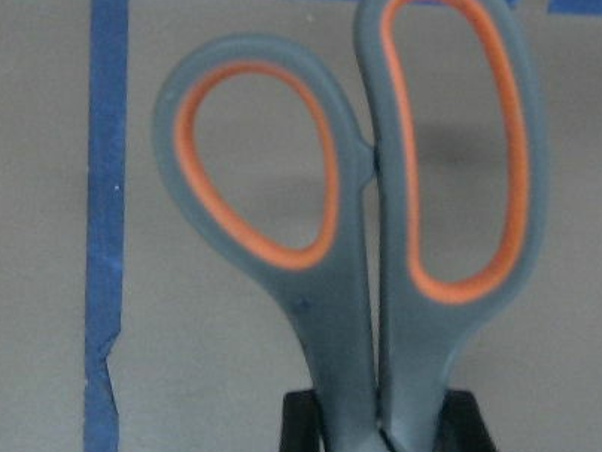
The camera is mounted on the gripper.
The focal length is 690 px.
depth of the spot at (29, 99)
19.0 cm.

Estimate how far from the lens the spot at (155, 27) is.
18.6 cm.

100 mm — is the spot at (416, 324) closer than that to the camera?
No.

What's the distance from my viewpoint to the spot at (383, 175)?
15.5 cm.

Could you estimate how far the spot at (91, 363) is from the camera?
20.5 cm.

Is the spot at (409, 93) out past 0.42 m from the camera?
No.

